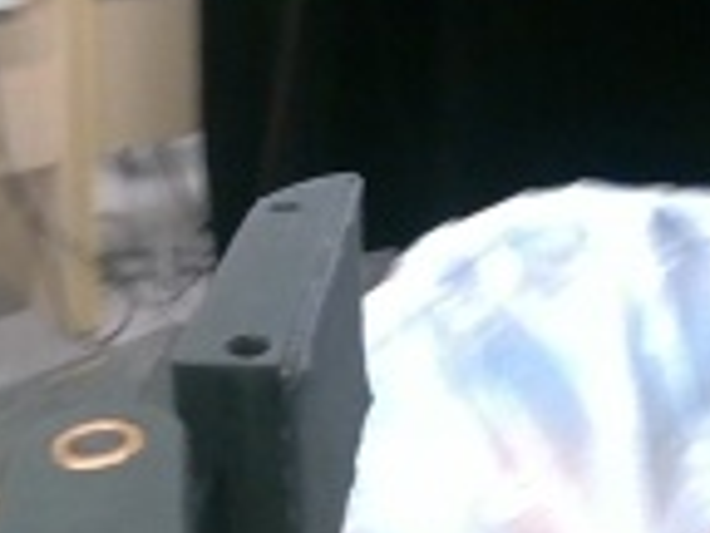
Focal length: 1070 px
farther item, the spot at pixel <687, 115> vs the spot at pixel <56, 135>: the spot at pixel <56, 135>
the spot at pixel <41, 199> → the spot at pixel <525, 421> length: 1.6 m
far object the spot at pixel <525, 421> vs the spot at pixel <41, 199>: the spot at pixel <41, 199>
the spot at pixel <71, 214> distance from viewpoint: 1.8 m
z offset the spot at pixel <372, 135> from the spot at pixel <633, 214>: 1.4 m
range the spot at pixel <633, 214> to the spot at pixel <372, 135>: 1.4 m
